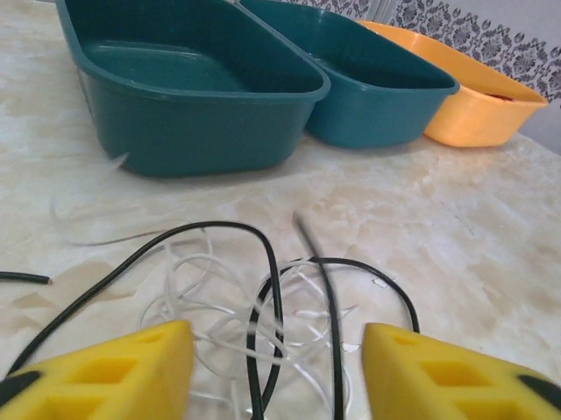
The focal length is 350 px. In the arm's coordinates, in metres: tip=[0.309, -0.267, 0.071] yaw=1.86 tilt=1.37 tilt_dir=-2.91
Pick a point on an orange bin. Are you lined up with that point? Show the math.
Orange bin: at (492, 105)
Spot straight below the gripper: (242, 405)
Offset right in the picture ≈ 0.216 m
Offset up in the picture ≈ 0.281 m
Picture right, in the arm's axes = (cos(yaw), sin(yaw)) = (cos(1.86), sin(1.86)) = (-0.285, 0.958)
Picture up, in the arm's axes = (-sin(yaw), cos(yaw)) = (-0.958, -0.285)
Move = offset right × picture right + offset up × picture up = 0.216 × (-0.285, 0.958) + 0.281 × (-0.958, -0.285) = (-0.331, 0.127) m
New position = tip + move = (0.309, -0.267) + (-0.331, 0.127) = (-0.022, -0.140) m
Length of the move = √((-0.331)² + 0.127²) = 0.355 m
Lined up (within 0.02 m)? 0.355 ≥ 0.02, so no
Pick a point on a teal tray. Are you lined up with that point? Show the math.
Teal tray: at (219, 79)
Spot straight below the gripper: (242, 405)
Offset right in the picture ≈ -0.050 m
Offset up in the picture ≈ 0.309 m
Picture right, in the arm's axes = (cos(yaw), sin(yaw)) = (cos(1.86), sin(1.86)) = (-0.285, 0.958)
Picture up, in the arm's axes = (-sin(yaw), cos(yaw)) = (-0.958, -0.285)
Move = offset right × picture right + offset up × picture up = -0.050 × (-0.285, 0.958) + 0.309 × (-0.958, -0.285) = (-0.282, -0.136) m
New position = tip + move = (0.309, -0.267) + (-0.282, -0.136) = (0.027, -0.403) m
Length of the move = √((-0.282)² + (-0.136)²) = 0.313 m
Lined up (within 0.02 m)? 0.313 ≥ 0.02, so no
